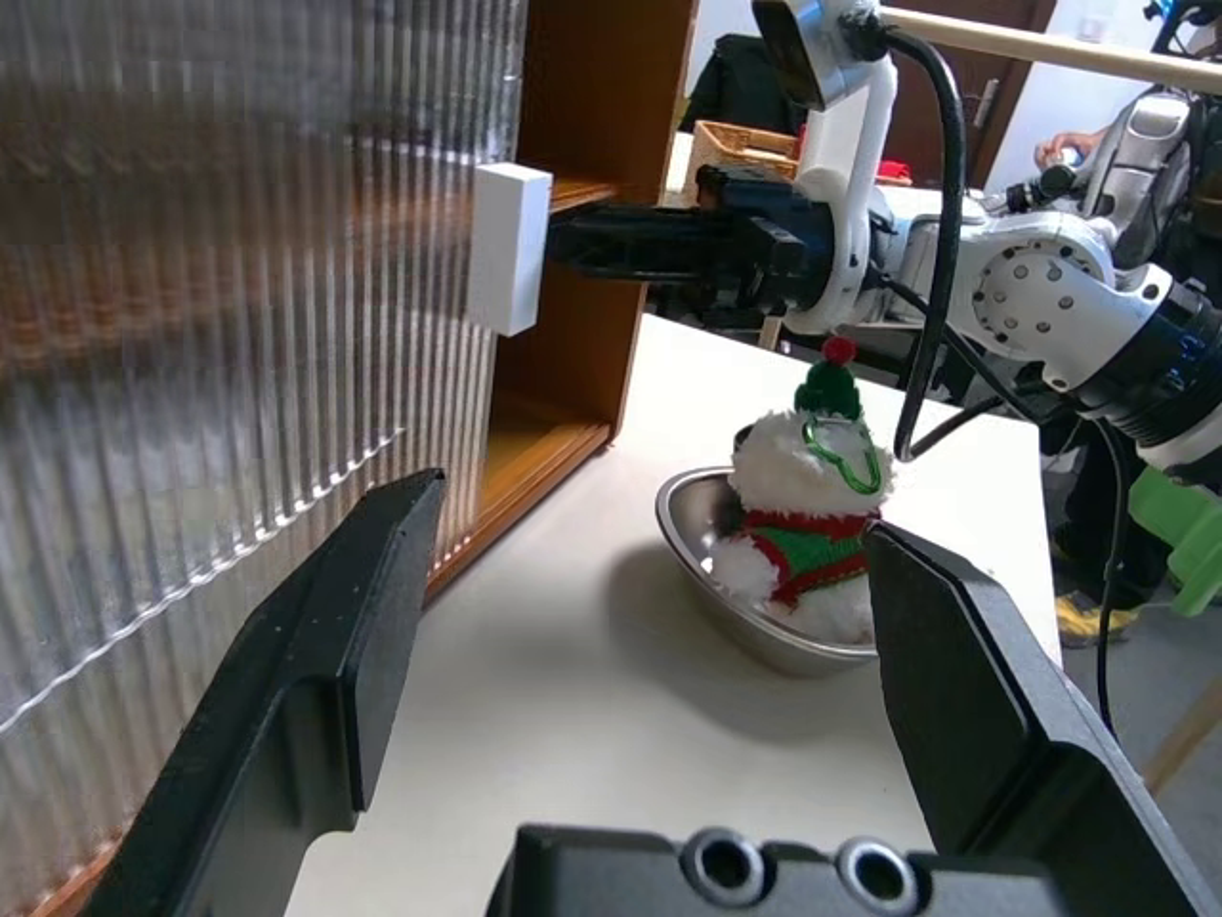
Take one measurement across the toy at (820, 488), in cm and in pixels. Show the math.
Real size ~ 6.6 cm
Edges: (731, 477), (885, 496)
Size in pixels = sqrt((885 - 731)**2 + (496 - 477)**2) = 155 px
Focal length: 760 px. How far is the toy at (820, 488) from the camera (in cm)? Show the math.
Depth = focal length * real size / size in pixels = 760 * 6.6 / 155 = 32.4 cm
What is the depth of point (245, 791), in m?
0.061
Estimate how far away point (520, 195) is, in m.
0.242
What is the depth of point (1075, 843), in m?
0.067
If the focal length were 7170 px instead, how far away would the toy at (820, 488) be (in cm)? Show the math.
Depth = focal length * real size / size in pixels = 7170 * 6.6 / 155 = 305.3 cm
